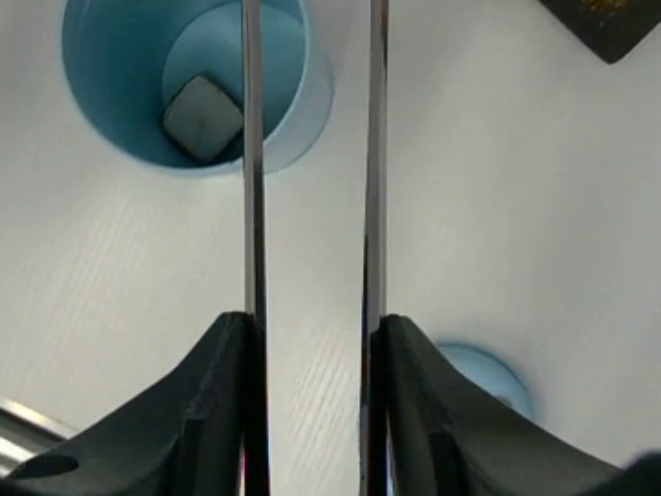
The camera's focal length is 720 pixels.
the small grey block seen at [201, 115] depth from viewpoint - 412 millimetres
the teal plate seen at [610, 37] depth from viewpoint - 402 millimetres
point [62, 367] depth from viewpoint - 461 millimetres
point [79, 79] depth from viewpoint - 301 millimetres
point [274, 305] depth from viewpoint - 450 millimetres
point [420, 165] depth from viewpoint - 436 millimetres
